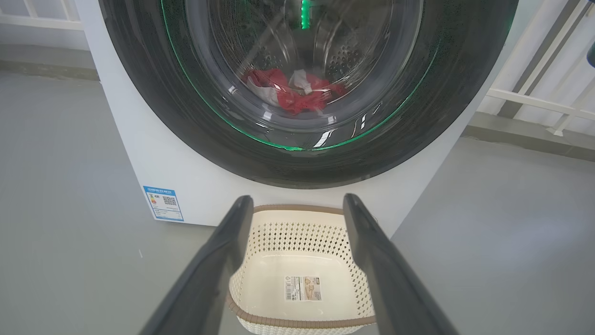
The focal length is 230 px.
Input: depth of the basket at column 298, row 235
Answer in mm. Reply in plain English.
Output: In camera coordinates, the basket at column 298, row 235 has a depth of 554mm.
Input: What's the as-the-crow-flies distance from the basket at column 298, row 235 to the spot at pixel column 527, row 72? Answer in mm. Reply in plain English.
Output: The basket at column 298, row 235 and the spot at pixel column 527, row 72 are 1583mm apart.
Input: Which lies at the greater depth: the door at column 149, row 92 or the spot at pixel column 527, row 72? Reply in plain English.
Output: Between the door at column 149, row 92 and the spot at pixel column 527, row 72, the one lying at greater depth is the spot at pixel column 527, row 72.
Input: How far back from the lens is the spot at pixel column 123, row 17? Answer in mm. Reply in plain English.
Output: The range from the camera to the spot at pixel column 123, row 17 is 278mm.
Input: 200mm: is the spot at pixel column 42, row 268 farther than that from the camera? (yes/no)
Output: Yes.
